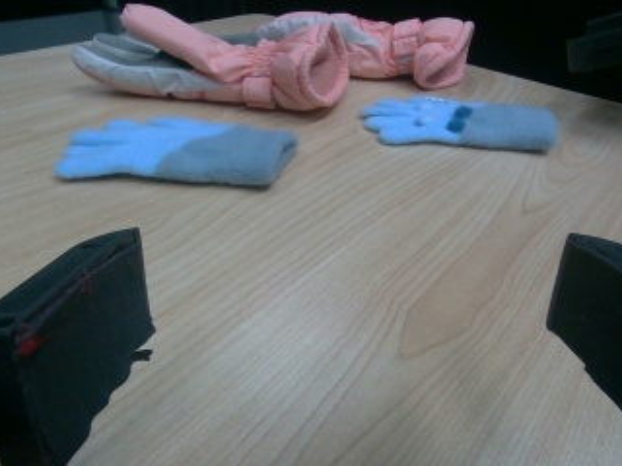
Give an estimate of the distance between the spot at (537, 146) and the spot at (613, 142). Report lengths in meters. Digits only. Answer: 0.074
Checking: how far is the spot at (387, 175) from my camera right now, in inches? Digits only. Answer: 10.0
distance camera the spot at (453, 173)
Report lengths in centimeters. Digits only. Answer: 26.1
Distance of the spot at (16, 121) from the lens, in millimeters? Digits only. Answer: 291
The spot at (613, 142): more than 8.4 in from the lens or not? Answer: Yes.
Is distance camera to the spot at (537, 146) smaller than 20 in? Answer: Yes.
